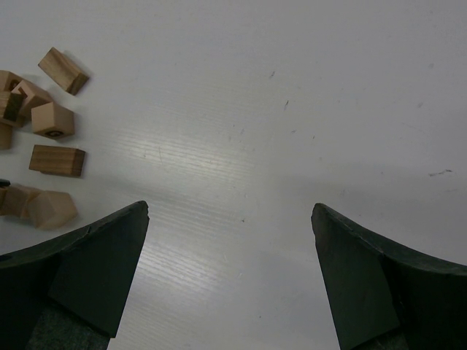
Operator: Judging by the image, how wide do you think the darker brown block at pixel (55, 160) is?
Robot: Around 3.1 centimetres
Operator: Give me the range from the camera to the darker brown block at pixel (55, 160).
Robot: Around 31.6 centimetres
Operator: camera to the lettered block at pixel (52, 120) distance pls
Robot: Around 30.8 centimetres
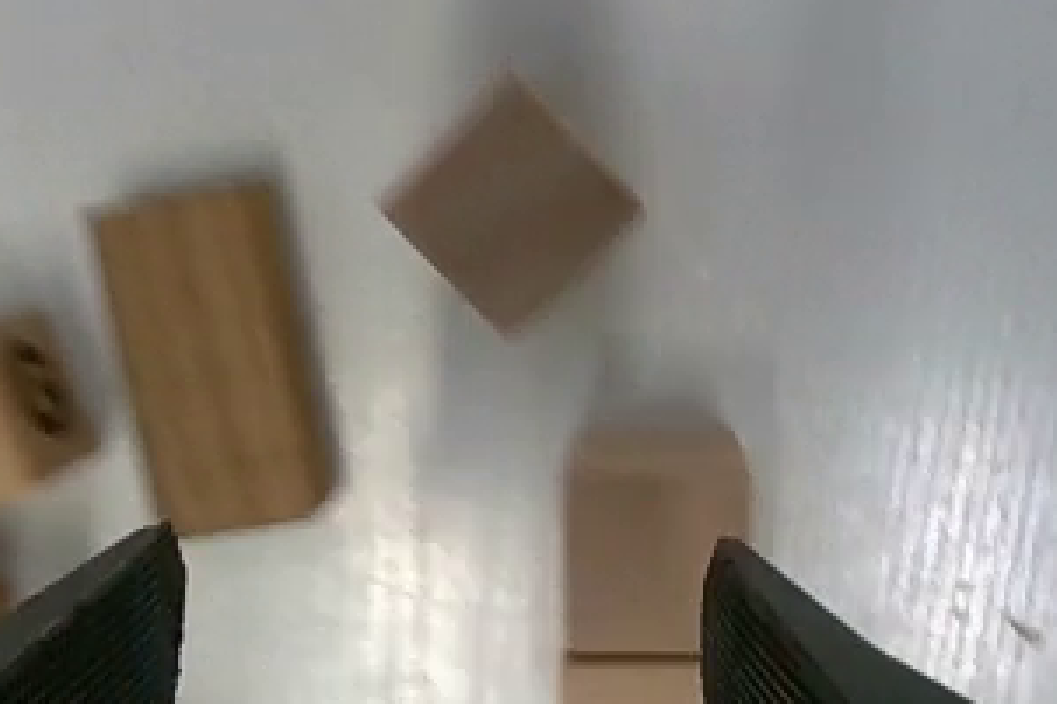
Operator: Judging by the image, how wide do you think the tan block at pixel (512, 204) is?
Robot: Around 2.9 centimetres
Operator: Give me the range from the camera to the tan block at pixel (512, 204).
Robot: Around 21.1 centimetres
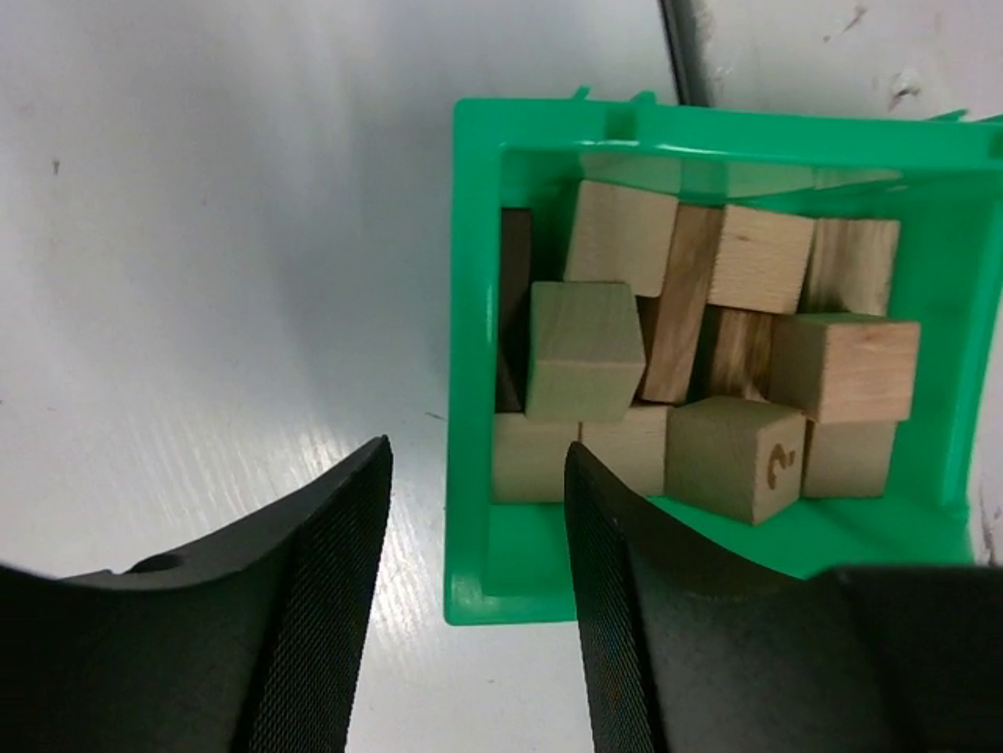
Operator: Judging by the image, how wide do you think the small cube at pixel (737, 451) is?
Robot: Around 3.9 centimetres
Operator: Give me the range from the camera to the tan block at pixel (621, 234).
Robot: Around 17.6 centimetres
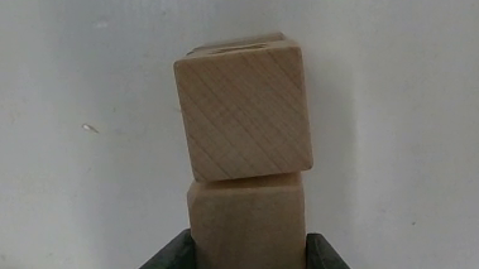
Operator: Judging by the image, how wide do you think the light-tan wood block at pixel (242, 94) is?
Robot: Around 2.9 centimetres
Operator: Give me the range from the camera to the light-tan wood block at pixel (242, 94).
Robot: Around 11.6 centimetres
